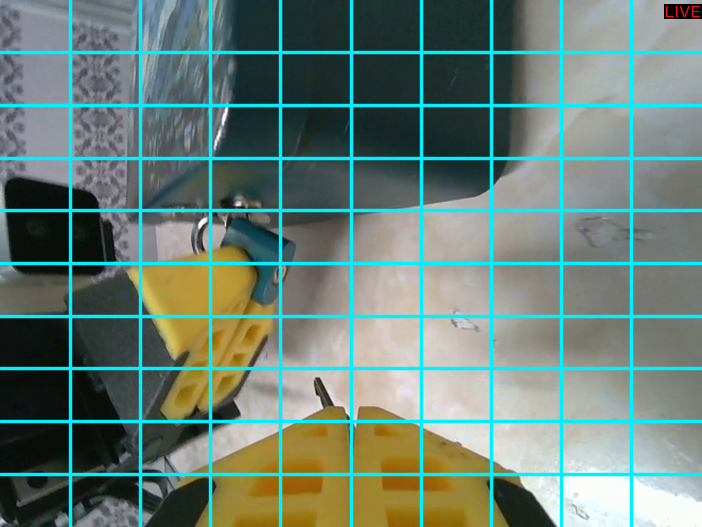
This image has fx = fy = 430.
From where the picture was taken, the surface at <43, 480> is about 14 centimetres away.
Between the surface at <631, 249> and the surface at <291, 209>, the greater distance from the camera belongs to the surface at <291, 209>.
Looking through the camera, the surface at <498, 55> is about 11 centimetres away.
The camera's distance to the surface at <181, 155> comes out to 10 centimetres.
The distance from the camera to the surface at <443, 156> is 10 centimetres.
